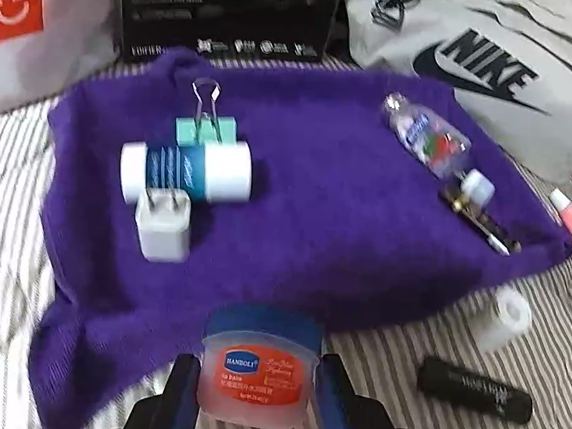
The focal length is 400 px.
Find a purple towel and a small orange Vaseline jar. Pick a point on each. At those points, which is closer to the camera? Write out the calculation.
Purple towel: pixel (347, 234), depth ≈ 24.4 cm
Small orange Vaseline jar: pixel (261, 357), depth ≈ 10.8 cm
Compare the depths: 10.8 < 24.4
Closer: small orange Vaseline jar
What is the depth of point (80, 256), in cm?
18.0
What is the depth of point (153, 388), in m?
0.182
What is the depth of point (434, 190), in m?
0.282
